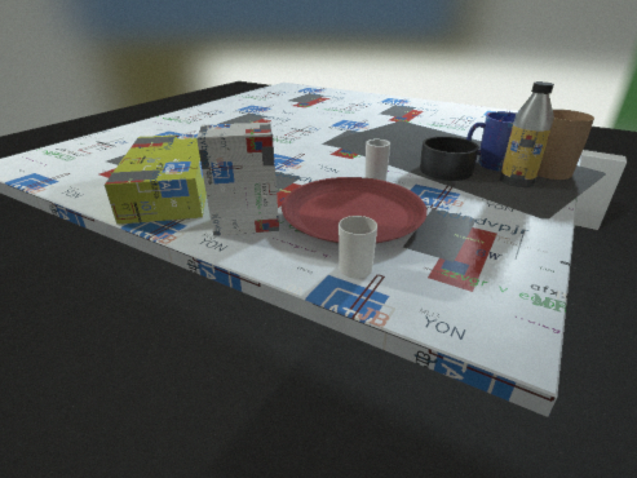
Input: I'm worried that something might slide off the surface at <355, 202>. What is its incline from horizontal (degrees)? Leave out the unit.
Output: 0
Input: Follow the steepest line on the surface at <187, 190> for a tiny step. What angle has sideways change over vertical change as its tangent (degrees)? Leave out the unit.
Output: 0
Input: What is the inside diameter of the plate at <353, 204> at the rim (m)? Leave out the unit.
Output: 0.204
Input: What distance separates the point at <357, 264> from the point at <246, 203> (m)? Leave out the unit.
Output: 0.177
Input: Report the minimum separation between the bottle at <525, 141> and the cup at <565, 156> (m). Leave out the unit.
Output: 0.023
